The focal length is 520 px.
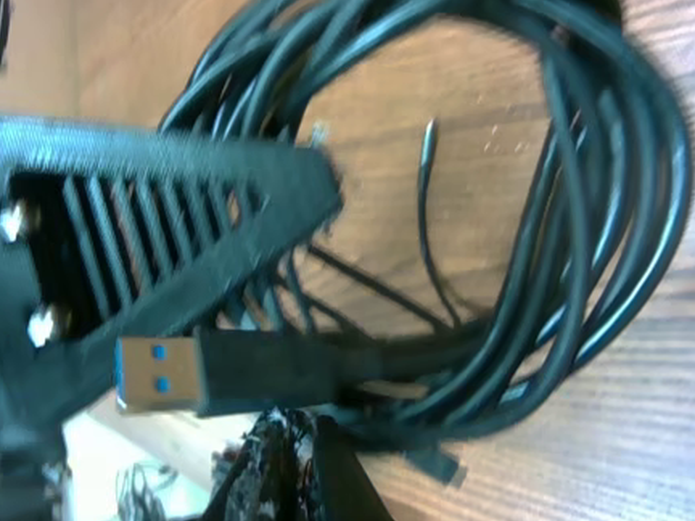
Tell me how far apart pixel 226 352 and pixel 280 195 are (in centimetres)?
3.3

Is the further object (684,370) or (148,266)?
(684,370)

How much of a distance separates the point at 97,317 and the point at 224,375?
0.109 feet

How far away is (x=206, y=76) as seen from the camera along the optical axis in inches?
4.34

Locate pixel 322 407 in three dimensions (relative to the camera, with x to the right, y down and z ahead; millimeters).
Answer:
(-6, 32, 113)

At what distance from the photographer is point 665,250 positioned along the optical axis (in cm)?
10.4

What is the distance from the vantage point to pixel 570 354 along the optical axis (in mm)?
107

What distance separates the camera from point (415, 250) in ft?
1.23

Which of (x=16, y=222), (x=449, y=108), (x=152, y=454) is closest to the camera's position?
(x=16, y=222)

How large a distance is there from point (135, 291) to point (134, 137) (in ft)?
0.10

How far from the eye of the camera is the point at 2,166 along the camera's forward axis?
9.2 cm

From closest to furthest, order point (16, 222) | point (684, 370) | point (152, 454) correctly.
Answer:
point (16, 222)
point (684, 370)
point (152, 454)

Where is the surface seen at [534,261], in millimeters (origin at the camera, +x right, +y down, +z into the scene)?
(39, 0, 113)

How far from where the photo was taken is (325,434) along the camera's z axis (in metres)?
0.08

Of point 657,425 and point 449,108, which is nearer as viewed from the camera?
point 657,425

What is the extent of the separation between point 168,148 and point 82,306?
0.04 meters

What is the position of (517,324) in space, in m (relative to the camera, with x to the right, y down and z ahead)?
(0.035, 0.013, 0.113)

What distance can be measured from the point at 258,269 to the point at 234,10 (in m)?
0.48

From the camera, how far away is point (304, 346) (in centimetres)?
10.2

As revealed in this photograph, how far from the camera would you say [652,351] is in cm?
27.8

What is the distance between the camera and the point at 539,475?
321 mm

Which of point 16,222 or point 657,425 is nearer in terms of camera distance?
point 16,222

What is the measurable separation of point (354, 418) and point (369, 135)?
0.31m
